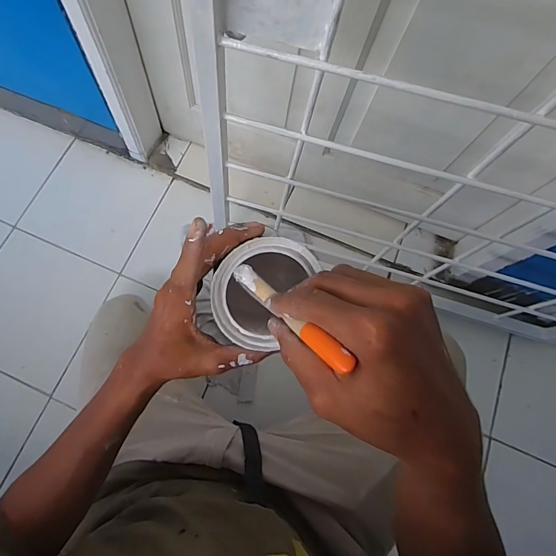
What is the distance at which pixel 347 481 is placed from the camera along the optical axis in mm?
509

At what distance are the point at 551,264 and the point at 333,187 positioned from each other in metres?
0.45

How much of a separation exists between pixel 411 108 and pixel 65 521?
2.396 ft

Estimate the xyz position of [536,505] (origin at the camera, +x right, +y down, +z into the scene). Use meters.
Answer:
(0.570, 0.501, 0.944)

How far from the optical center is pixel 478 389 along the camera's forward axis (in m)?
0.92

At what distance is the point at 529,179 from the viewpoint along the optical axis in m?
0.66

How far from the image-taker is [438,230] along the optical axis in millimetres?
945

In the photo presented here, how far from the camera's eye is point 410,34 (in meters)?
0.51

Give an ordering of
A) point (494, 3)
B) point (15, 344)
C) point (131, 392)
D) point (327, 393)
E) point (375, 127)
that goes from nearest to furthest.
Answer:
point (327, 393) < point (131, 392) < point (494, 3) < point (375, 127) < point (15, 344)

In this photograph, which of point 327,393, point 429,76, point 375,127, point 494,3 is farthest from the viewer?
point 375,127

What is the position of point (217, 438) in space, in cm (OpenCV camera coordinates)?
(-9.0, 22.6, 55.0)

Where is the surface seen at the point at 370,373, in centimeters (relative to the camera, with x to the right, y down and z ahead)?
(4.5, 4.7, 20.0)

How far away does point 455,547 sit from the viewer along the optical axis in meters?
0.29

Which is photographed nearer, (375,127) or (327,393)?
(327,393)

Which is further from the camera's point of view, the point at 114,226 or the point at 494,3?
the point at 114,226

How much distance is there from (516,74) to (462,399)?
50.7 cm

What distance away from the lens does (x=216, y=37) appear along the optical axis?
13.43 inches

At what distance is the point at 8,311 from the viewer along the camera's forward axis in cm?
81.9

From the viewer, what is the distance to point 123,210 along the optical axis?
908 millimetres

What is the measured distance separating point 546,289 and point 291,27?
2.204 feet

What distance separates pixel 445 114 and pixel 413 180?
0.21 meters

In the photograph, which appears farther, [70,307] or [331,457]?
[70,307]

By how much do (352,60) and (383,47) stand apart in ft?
0.16
